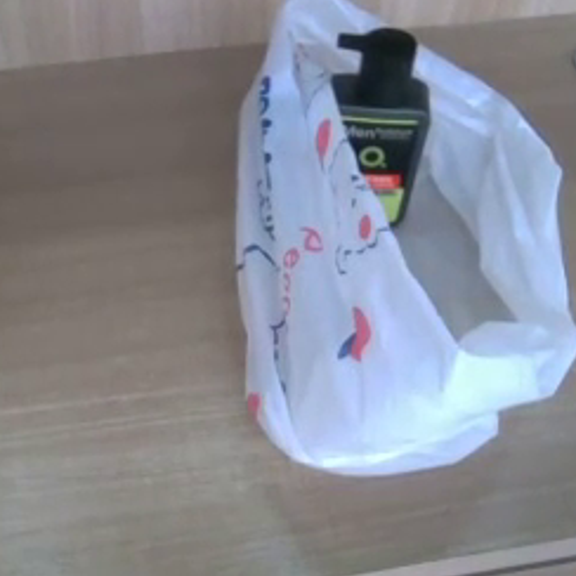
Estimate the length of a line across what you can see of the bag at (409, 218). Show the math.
Physical span ≈ 20.1 cm
Opposite edges: (236, 233), (556, 207)
Apparent span = √((556 − 236)² + (233 − 207)²) = 321 px
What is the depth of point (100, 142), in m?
0.586
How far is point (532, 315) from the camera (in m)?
0.425
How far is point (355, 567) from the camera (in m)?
0.397
